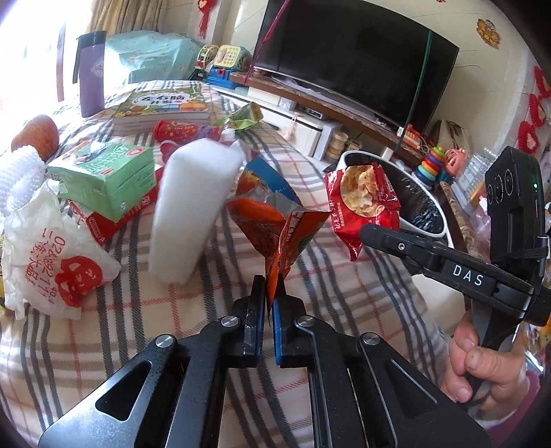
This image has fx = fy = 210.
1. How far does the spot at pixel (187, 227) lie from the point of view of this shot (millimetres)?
Roughly 106mm
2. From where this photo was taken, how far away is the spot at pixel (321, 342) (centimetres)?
Roughly 6.6cm
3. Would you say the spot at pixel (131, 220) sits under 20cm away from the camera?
Yes
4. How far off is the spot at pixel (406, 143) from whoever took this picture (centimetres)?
Roughly 88.6cm
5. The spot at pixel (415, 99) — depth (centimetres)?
Roughly 73.3cm
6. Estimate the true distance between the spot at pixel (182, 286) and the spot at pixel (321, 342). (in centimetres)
Roughly 10.2cm
